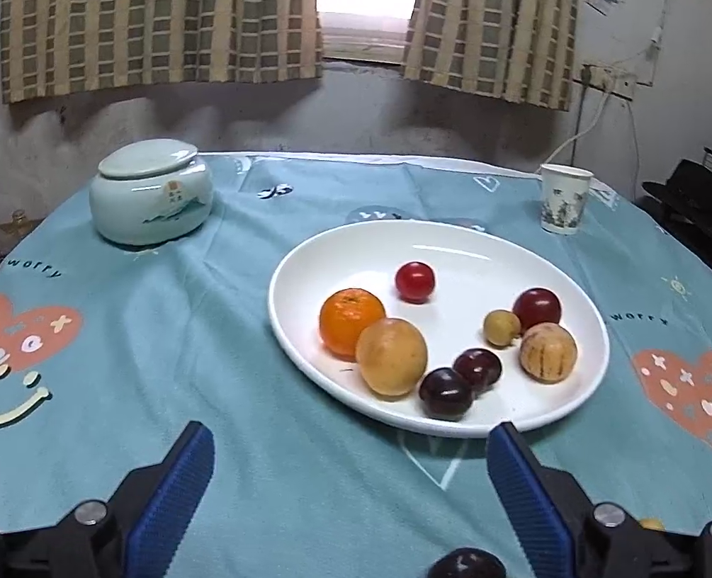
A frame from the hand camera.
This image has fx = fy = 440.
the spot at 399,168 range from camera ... 0.627 meters.
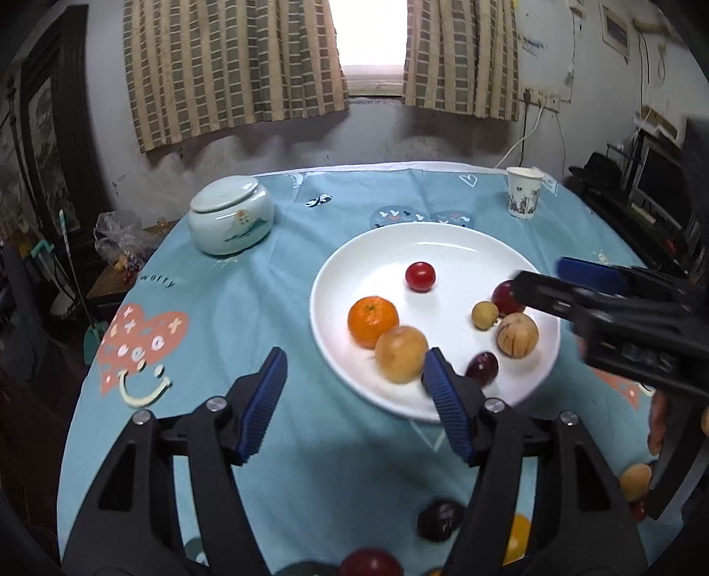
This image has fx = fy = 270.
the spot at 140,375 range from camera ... 0.211 meters.
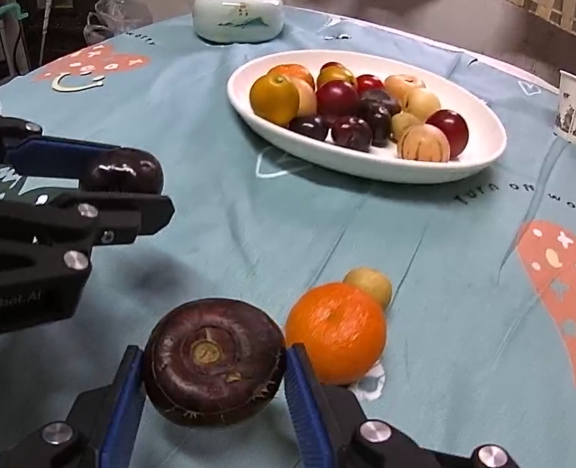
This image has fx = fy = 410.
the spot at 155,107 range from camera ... 0.357 meters.
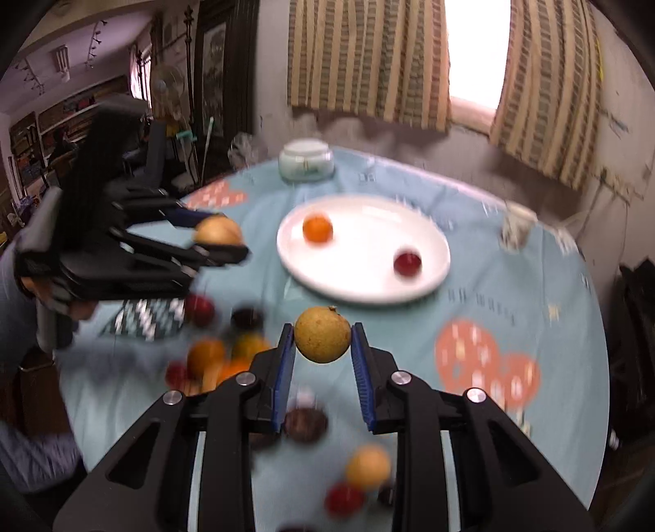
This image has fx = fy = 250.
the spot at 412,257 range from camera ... 0.313 meters.
